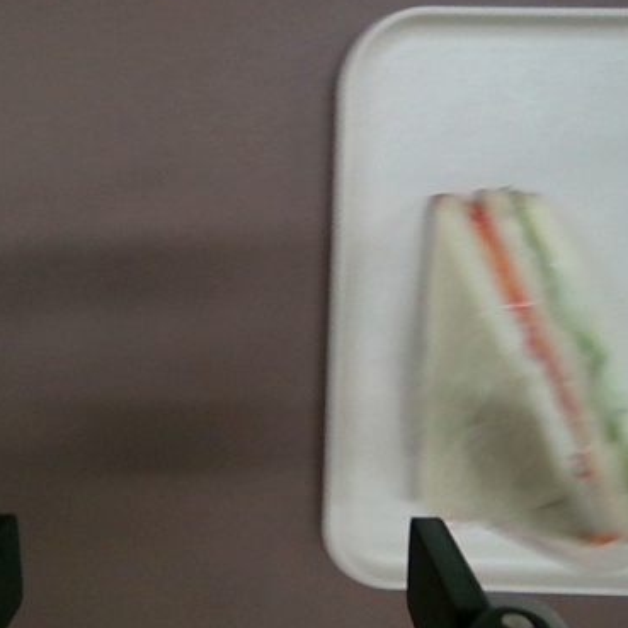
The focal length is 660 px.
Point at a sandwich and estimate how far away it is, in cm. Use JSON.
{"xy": [533, 365], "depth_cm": 29.8}
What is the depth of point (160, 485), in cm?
32.7
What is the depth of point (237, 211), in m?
0.294
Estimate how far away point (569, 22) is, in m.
0.271
